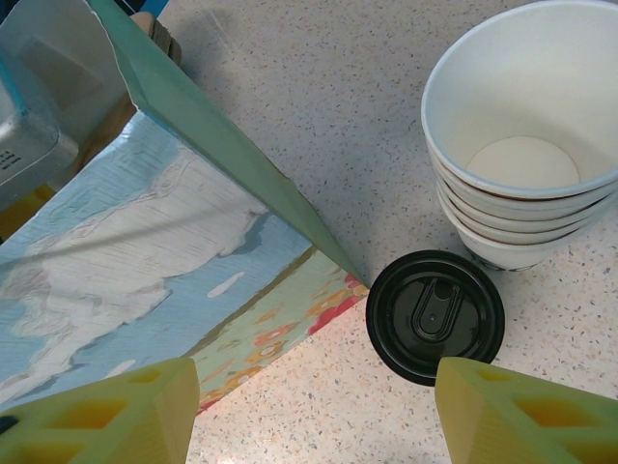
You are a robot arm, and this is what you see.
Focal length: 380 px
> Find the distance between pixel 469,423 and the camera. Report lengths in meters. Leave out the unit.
0.08
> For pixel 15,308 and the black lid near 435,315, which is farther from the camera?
black lid near 435,315
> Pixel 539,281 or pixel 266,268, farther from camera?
pixel 539,281
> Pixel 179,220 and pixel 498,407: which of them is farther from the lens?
pixel 179,220
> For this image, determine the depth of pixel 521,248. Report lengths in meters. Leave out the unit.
0.19
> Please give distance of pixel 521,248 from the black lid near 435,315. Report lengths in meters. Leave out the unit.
0.09
